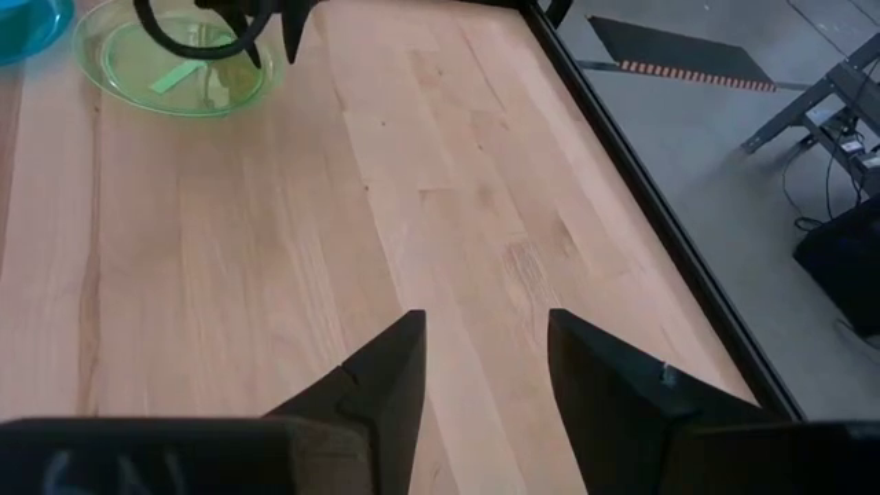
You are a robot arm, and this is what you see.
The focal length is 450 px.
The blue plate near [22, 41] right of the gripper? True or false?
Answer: False.
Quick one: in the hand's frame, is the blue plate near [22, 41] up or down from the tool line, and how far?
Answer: Nudge it 0.085 m up.
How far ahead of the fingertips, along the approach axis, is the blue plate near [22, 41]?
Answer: 0.278 m ahead.
